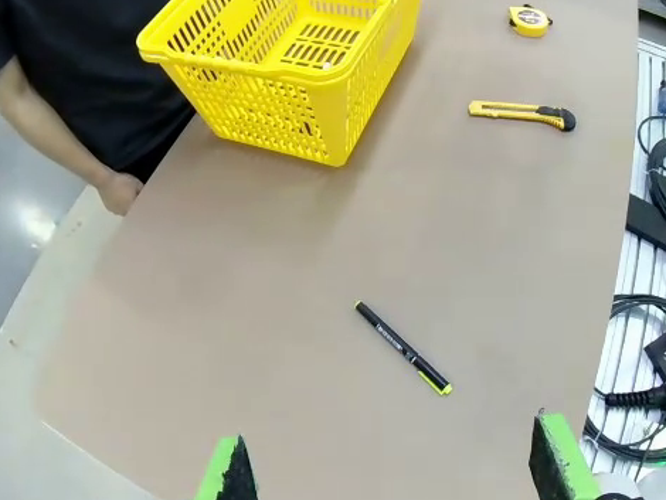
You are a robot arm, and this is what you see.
Give the depth of the basket at x=291, y=41 relative to the camera. Give it in centimetres. Leave out the unit. 75.4
Which of the point at x=448, y=138 and the point at x=102, y=238 is at the greater distance from the camera? point at x=102, y=238
So how far away from us is the point at x=217, y=146 in this picture, in centimetres? Leave out the unit. 67.3
Tell me the distance from the camera to the point at x=337, y=193. Give it in centimetres. Leave out the unit. 61.2
Is the point at x=12, y=153 further away from the camera than the point at x=550, y=279? Yes
Range to the point at x=54, y=472, in centimetres? Leave out the unit. 133.1
Please give distance of the point at x=448, y=138 from the point at x=550, y=279. Give it in centimetres. Leave out the unit. 22.5
